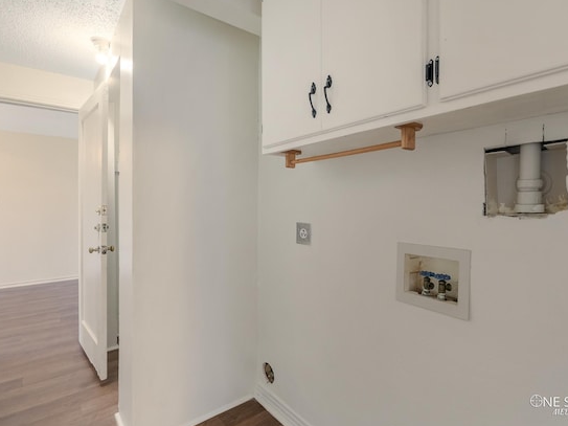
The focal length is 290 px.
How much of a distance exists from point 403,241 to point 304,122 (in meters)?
0.62

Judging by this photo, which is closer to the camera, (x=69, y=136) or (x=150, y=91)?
(x=150, y=91)

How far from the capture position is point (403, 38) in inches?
32.4

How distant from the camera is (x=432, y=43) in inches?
30.7

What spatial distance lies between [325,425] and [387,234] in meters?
1.08

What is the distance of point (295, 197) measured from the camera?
65.9 inches

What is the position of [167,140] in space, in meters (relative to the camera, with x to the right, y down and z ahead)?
(-0.65, -0.40, 1.58)

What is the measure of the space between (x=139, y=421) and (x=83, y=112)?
8.00 feet

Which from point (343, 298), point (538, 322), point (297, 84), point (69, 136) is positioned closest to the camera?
point (538, 322)

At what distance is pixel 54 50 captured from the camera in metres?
2.16

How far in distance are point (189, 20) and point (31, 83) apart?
185 centimetres

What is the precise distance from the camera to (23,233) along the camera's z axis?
4.58 metres

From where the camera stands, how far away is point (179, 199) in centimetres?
164

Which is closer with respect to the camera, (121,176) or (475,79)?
(475,79)

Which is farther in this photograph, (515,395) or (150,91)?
(150,91)

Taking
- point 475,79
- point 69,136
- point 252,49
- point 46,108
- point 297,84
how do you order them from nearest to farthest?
1. point 475,79
2. point 297,84
3. point 252,49
4. point 46,108
5. point 69,136

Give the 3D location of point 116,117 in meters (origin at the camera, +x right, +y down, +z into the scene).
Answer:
(-1.53, -0.87, 2.58)

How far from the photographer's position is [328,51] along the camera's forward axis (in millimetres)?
1037

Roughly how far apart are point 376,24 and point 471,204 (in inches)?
26.1

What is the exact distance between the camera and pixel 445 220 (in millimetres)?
1045

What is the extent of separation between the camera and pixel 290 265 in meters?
1.72

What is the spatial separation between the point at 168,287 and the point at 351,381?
3.52ft

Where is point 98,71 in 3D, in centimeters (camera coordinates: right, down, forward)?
(-166, -127, 252)
